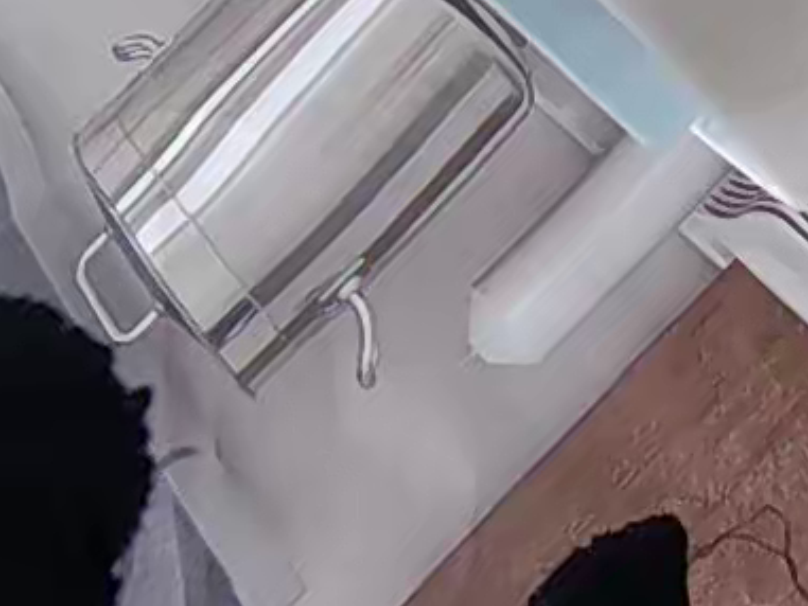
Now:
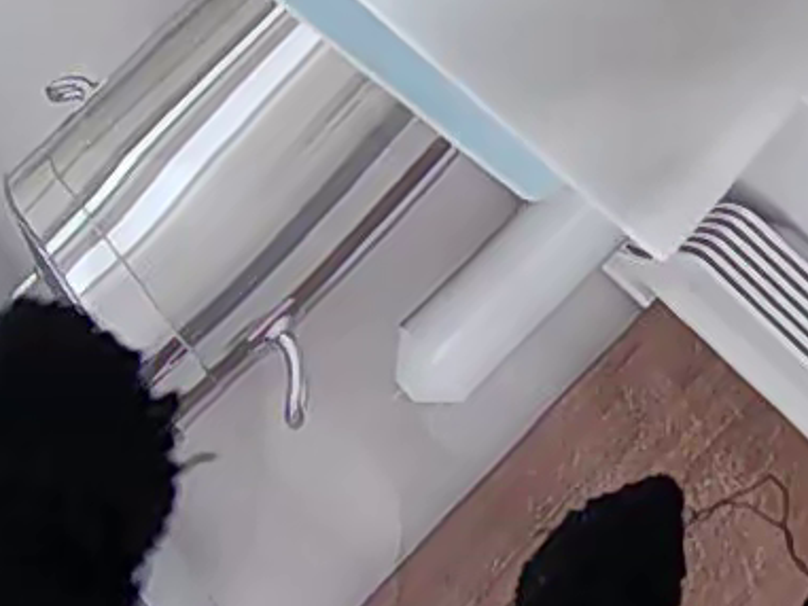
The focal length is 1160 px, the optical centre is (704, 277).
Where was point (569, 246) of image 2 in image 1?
[646, 205]
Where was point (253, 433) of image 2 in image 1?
[326, 393]
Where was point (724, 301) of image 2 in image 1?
[806, 263]
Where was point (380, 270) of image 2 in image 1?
[452, 230]
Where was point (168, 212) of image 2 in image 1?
[238, 172]
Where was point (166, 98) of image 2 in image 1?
[234, 57]
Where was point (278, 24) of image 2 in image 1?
out of view
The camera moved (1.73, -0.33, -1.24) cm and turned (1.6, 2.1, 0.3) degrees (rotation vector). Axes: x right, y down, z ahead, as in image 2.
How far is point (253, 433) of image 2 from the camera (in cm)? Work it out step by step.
In image 1: (326, 393)
Lens distortion: small
Corrected for the turn = (326, 393) rotated by (-1.6, -2.1, -0.3) degrees = (278, 430)
Disparity in x = 278 - 253 = 25 px
Pixels from centre = 278 - 704 = -426 px
Depth = (focal length * move right - pixels from centre * move ahead) / disparity = (1160 * 1.73 - (-426) * (-1.24)) / 25 = (2006.8 - 528.24) / 25 = 1478.56 / 25 = 59.1 cm
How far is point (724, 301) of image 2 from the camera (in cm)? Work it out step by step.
In image 1: (806, 263)
Lens distortion: small
Corrected for the turn = (806, 263) rotated by (-1.6, -2.1, -0.3) degrees = (763, 295)
Disparity in x = 763 - 724 = 39 px
Pixels from centre = 763 - 704 = 59 px
Depth = (focal length * move right - pixels from centre * move ahead) / disparity = (1160 * 1.73 - 59 * (-1.24)) / 39 = (2006.8 - (-73.16)) / 39 = 2079.96 / 39 = 53.3 cm
